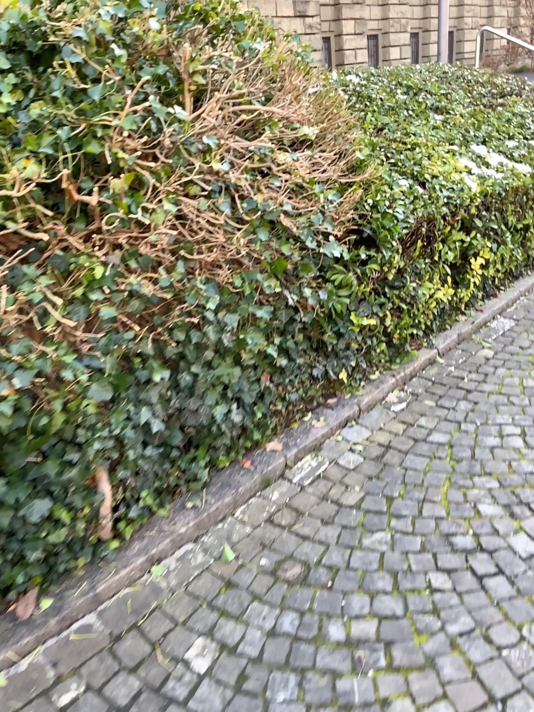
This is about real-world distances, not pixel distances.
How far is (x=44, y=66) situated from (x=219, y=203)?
807mm

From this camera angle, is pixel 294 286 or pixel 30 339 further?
pixel 294 286

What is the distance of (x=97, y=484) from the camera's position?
2.00 metres

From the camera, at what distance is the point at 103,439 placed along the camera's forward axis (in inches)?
77.6

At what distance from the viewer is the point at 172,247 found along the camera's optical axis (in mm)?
2057

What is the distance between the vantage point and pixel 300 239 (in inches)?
99.9

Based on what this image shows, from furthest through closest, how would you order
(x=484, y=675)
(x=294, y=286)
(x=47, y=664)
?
(x=294, y=286) → (x=47, y=664) → (x=484, y=675)

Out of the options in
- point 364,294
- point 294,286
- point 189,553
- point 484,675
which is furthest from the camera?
point 364,294

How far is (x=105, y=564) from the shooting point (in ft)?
6.78

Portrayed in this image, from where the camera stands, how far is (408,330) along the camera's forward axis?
342cm

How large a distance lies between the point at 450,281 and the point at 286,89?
5.39ft

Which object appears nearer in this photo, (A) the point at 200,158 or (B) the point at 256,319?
(A) the point at 200,158

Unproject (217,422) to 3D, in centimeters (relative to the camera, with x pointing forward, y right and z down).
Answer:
(242, -20, 31)

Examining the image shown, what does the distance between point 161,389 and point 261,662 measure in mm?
956

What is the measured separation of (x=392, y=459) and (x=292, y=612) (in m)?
0.94

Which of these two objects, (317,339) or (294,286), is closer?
(294,286)

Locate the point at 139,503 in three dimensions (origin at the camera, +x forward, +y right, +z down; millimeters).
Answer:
(2176, -468, 573)

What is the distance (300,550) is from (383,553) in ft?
0.98

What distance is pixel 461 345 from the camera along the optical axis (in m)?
3.59

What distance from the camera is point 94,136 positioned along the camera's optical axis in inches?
78.4

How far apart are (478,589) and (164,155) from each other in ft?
6.01

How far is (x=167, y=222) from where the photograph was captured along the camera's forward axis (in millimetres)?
2029

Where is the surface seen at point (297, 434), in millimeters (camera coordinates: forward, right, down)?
(2762, 149, 402)
